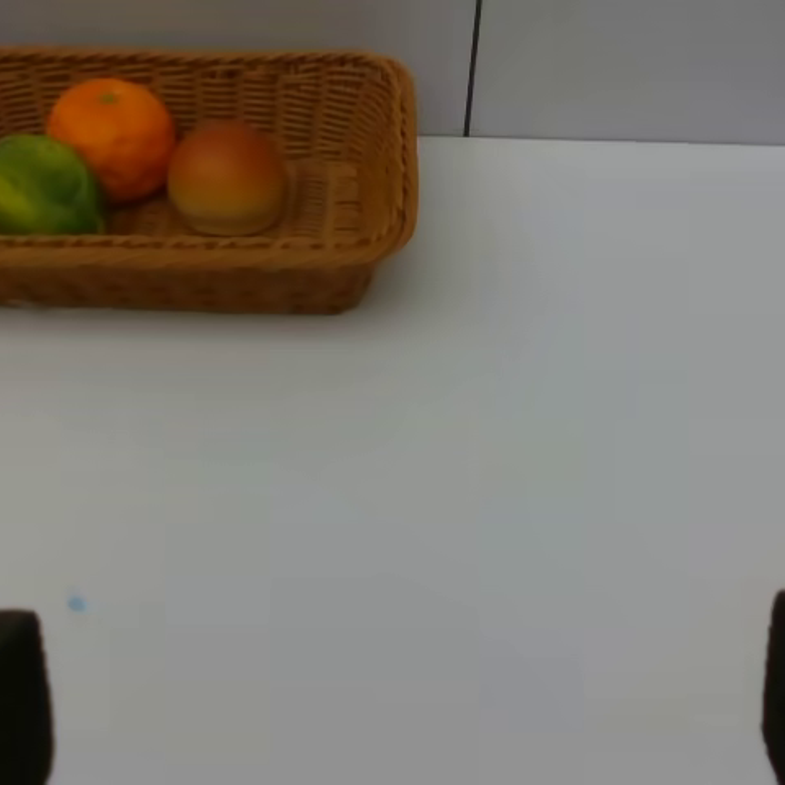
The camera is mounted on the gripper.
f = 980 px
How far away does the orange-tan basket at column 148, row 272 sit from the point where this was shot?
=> 507 mm, roughly.
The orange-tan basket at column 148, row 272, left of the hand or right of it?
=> Hmm, left.
